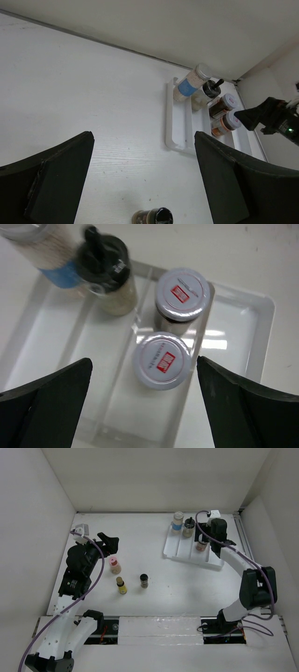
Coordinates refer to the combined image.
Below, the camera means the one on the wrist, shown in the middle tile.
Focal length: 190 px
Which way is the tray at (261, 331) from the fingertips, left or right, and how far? 17.9 cm to the right
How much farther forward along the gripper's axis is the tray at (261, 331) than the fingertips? 10.9 cm
